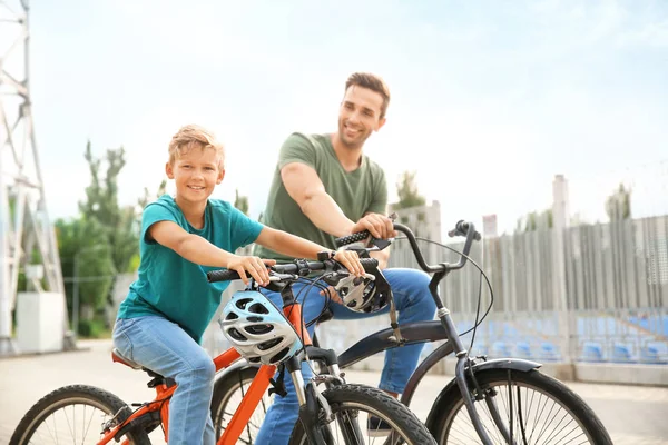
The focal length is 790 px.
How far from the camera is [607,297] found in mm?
8477

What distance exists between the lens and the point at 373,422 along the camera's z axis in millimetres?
2418

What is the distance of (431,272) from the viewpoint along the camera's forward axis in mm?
2902

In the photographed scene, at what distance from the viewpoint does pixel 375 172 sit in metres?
3.64

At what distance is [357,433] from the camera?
239 cm

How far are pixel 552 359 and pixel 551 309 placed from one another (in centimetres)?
56

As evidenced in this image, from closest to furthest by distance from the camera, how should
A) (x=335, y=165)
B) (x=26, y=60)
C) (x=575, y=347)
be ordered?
1. (x=335, y=165)
2. (x=575, y=347)
3. (x=26, y=60)

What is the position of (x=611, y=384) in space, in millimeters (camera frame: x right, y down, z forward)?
(2899, 1691, 8273)

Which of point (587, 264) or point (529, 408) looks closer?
point (529, 408)

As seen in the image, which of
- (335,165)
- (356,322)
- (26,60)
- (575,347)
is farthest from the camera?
(26,60)

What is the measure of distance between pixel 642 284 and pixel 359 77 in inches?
230

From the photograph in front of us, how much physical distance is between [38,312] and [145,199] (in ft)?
79.4

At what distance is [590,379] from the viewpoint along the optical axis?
846 cm

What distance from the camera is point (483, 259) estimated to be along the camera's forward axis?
9.86 meters

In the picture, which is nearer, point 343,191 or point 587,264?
point 343,191

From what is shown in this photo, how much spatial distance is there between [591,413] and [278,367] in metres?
1.01

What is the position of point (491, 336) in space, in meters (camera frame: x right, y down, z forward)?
(1.89, 1.37, 9.50)

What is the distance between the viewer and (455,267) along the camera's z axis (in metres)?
2.91

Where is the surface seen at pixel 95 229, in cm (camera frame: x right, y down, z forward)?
(-1258, 38, 4175)

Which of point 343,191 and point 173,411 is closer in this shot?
point 173,411

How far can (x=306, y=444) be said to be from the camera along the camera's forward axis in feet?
8.13

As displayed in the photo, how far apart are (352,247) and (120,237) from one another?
42.7 meters

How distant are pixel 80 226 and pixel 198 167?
40.8m
